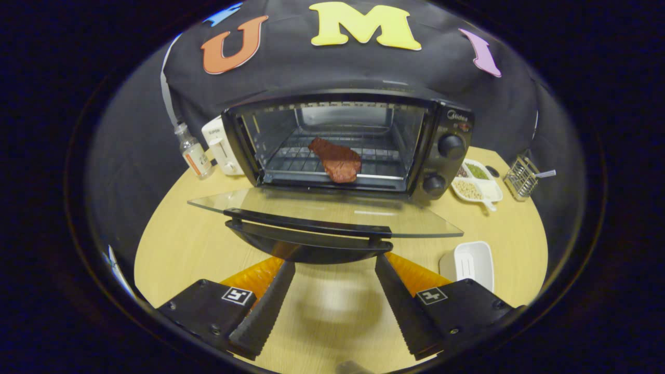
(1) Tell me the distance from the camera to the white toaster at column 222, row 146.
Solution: 0.286 metres
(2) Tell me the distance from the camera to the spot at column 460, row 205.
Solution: 0.261 metres
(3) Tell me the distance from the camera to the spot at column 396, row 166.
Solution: 0.286 metres
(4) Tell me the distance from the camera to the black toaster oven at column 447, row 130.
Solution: 0.157 metres
